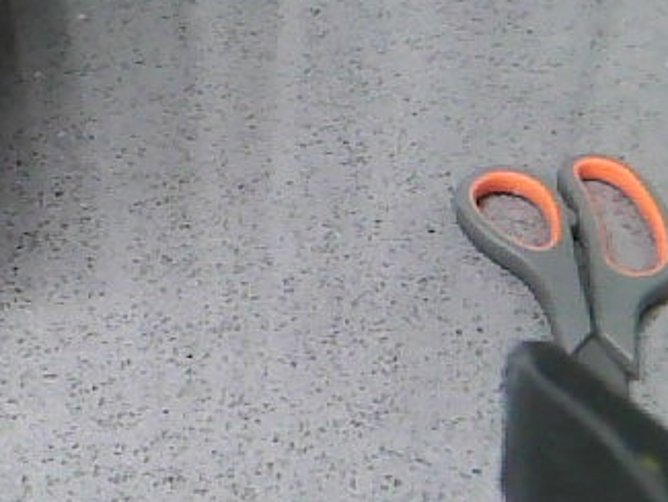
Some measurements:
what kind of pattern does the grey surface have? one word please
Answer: speckled
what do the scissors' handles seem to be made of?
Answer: they look like they're made of plastic.
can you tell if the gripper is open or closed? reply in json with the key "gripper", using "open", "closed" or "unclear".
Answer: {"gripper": "unclear"}
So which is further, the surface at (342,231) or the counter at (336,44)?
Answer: counter at (336,44)
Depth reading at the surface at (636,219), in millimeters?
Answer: 406
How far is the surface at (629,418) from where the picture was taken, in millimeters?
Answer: 99
